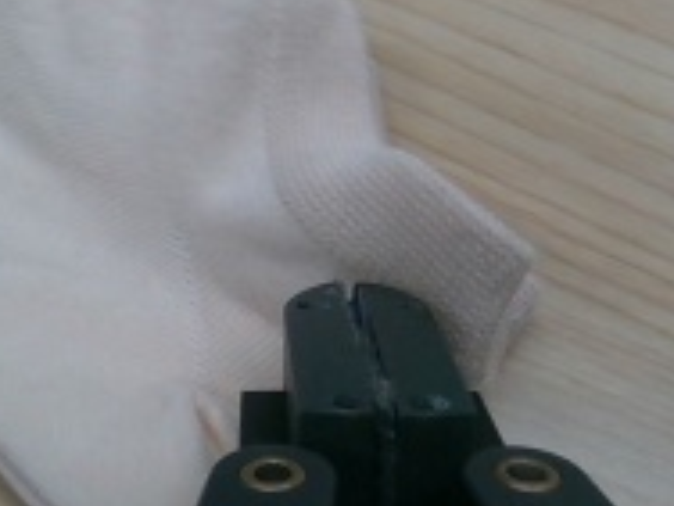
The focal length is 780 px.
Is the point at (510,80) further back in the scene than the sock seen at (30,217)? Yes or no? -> Yes.
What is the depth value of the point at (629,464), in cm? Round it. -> I'd estimate 11 centimetres.
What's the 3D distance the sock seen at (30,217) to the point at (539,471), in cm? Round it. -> Looks like 9 centimetres.
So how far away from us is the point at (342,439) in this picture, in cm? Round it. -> Somewhere near 8 centimetres.
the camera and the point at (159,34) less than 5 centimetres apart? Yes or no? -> No.
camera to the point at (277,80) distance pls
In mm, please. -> About 115 millimetres from the camera.
